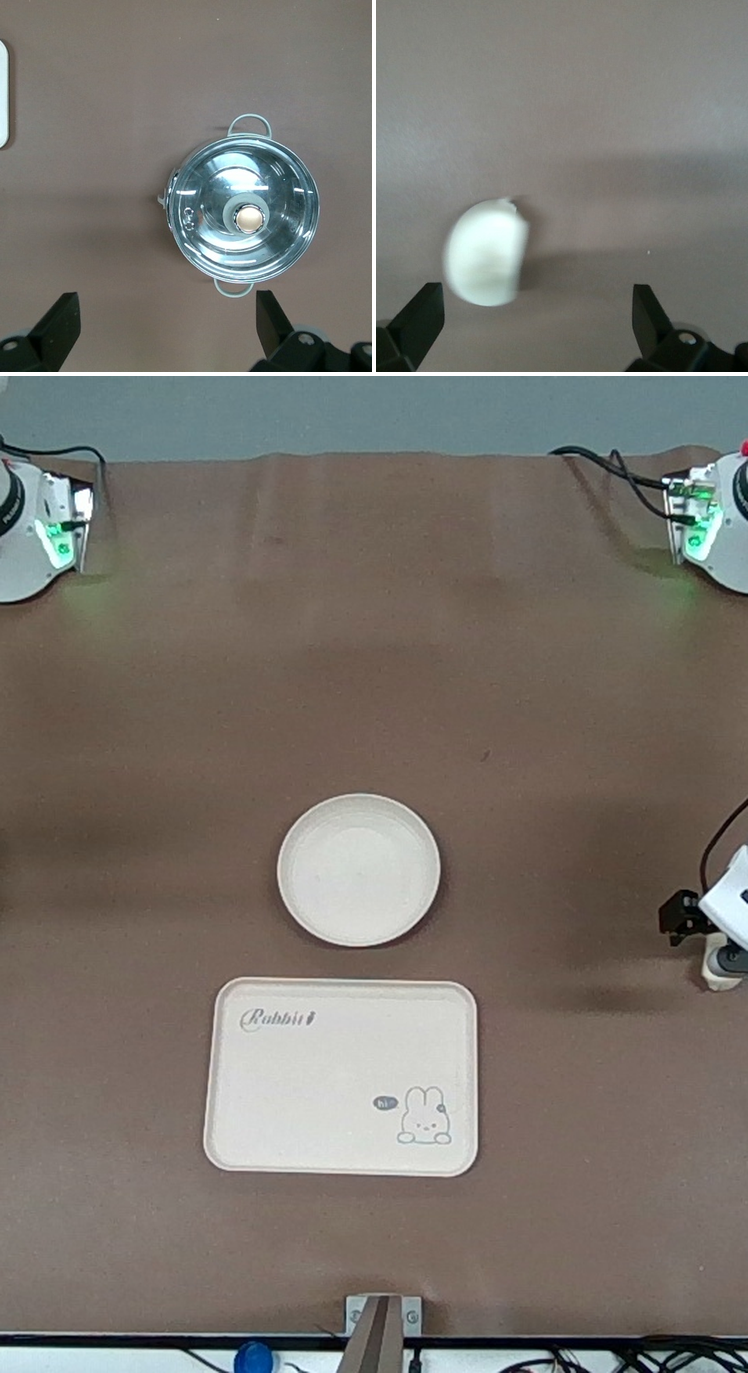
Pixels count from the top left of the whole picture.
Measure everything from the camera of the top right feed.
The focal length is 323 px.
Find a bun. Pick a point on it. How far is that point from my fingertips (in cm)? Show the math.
Where the fingertips would meet: pixel (537, 302), depth ~ 16.4 cm
Bun: pixel (486, 252), depth ~ 20.9 cm
Forward = object depth - fingertip depth = 20.9 - 16.4 = 4.5 cm
Right of the fingertips ~ -3.6 cm
Down from the fingertips ~ -1.6 cm
Total distance = sqrt(forward**2 + right**2 + down**2) = sqrt(4.5**2 + (-3.6)**2 + (-1.6)**2) = 6.0 cm
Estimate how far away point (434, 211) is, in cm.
22.1
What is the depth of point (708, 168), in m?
0.222
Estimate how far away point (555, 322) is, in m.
0.227
